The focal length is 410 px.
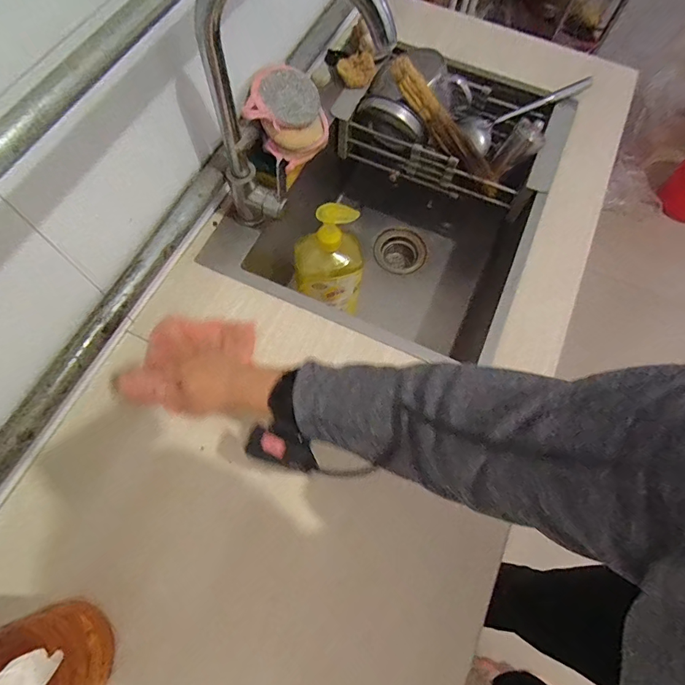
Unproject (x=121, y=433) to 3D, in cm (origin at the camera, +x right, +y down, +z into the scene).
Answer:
(-27.1, 11.2, 50.6)

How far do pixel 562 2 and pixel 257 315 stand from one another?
1595 millimetres

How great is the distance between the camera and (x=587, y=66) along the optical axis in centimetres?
74.5

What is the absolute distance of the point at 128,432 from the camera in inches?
19.97

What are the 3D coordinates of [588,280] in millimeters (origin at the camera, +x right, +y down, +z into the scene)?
(1064, -266, 1781)

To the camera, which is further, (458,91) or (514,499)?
(458,91)

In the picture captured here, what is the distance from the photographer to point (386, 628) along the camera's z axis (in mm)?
447

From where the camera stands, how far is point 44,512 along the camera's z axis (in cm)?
47.5

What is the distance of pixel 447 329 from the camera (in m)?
0.812

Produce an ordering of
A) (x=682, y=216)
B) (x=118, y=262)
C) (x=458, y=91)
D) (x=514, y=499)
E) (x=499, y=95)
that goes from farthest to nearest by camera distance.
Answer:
(x=682, y=216)
(x=499, y=95)
(x=458, y=91)
(x=118, y=262)
(x=514, y=499)

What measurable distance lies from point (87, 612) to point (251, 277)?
0.432m

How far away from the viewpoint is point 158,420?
1.688ft

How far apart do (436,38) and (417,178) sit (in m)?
0.308

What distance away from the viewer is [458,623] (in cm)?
45.0

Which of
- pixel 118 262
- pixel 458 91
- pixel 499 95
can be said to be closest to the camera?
pixel 118 262

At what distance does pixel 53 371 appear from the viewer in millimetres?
443

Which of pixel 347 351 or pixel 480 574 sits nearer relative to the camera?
pixel 480 574

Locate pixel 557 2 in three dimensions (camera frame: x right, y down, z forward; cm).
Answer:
(72.8, -115.2, 139.6)

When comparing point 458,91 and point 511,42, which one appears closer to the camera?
point 458,91

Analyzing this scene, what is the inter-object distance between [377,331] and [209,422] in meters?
0.252

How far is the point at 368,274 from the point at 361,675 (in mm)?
640

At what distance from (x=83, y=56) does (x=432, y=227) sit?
76.9 cm

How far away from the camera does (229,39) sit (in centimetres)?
73.5
